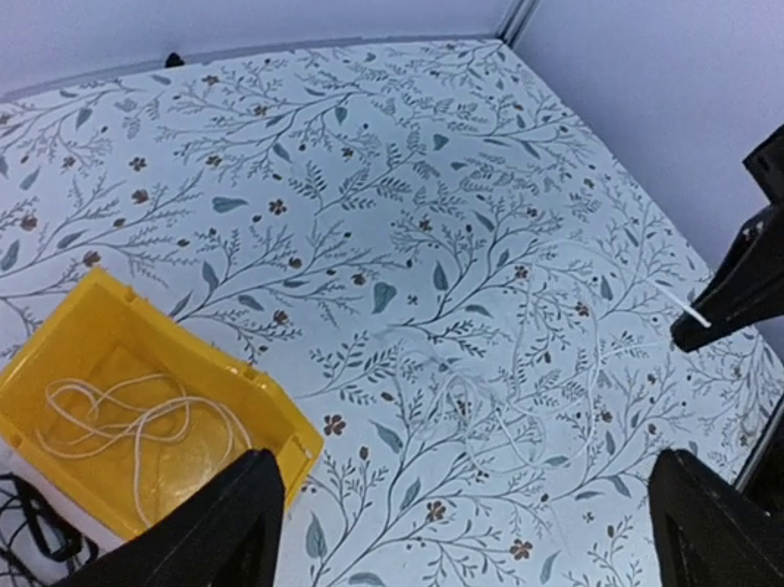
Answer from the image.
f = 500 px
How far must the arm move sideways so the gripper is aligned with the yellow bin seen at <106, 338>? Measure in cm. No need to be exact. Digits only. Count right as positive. -24
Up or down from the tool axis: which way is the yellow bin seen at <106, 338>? down
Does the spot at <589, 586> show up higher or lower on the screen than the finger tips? lower
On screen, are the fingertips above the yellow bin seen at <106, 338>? no
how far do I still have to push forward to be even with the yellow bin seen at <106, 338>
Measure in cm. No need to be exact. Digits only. 15
